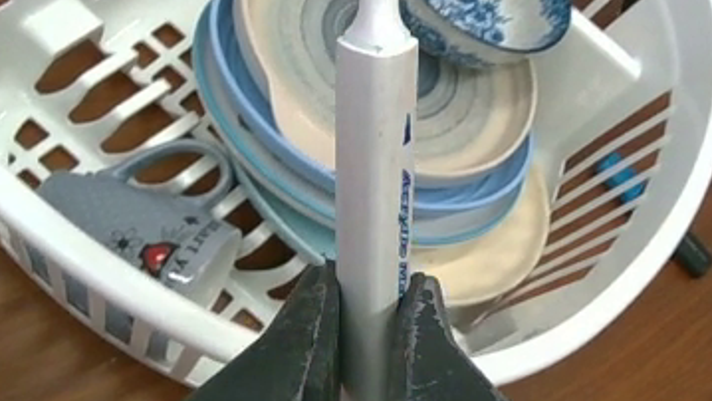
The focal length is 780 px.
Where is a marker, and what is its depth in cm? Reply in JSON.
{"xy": [377, 54], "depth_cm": 11.2}
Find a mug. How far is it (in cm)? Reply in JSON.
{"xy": [161, 233], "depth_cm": 33.9}
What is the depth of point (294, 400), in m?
0.085
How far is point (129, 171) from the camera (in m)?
0.376
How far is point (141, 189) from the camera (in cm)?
36.4
